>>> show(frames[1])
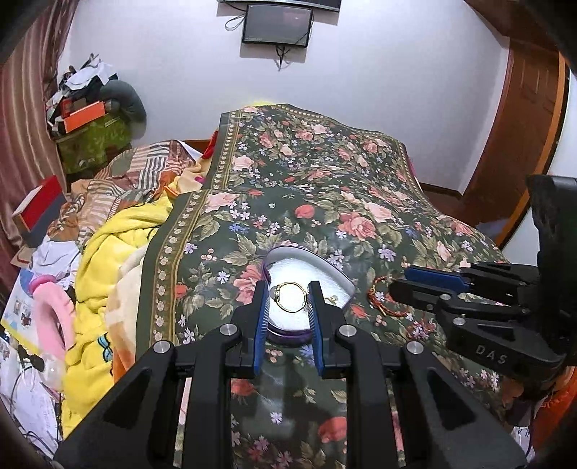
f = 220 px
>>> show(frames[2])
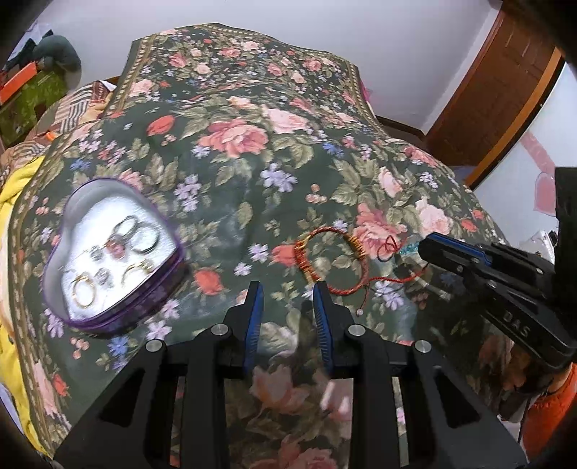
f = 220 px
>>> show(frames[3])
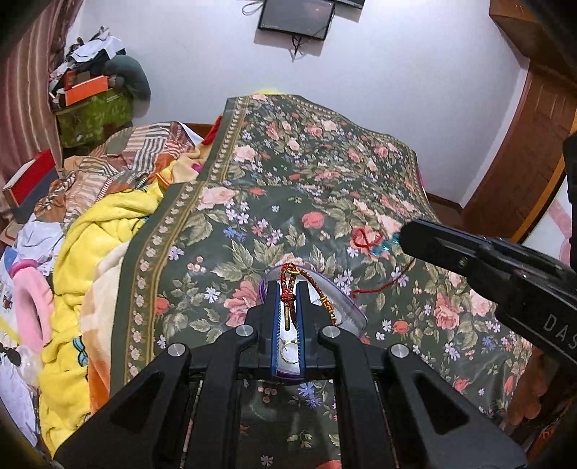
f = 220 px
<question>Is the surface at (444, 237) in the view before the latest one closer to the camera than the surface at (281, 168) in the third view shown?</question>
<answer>Yep</answer>
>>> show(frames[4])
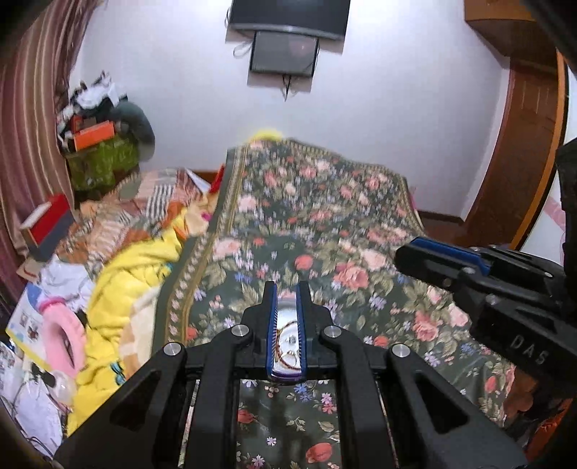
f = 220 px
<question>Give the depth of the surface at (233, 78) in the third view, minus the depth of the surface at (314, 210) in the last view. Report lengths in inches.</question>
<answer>19.9</answer>
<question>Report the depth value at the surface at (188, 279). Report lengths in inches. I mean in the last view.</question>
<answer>11.7</answer>
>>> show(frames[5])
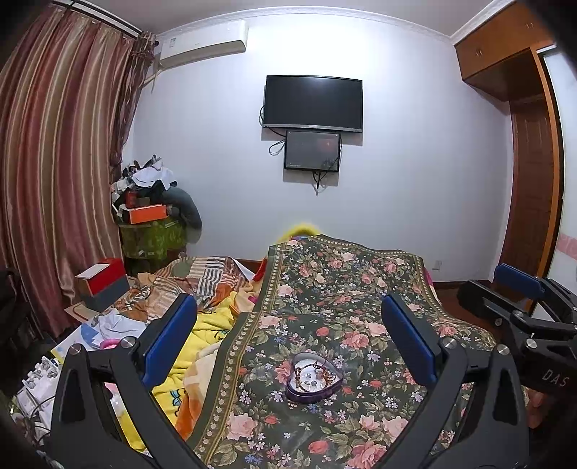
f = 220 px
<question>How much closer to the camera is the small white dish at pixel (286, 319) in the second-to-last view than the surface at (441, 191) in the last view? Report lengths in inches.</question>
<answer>49.4</answer>
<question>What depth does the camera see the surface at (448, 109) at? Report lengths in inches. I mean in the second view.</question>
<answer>53.8</answer>
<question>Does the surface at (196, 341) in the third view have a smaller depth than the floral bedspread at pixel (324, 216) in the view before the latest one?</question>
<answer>Yep</answer>
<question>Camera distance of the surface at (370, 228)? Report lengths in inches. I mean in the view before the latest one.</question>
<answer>20.4</answer>
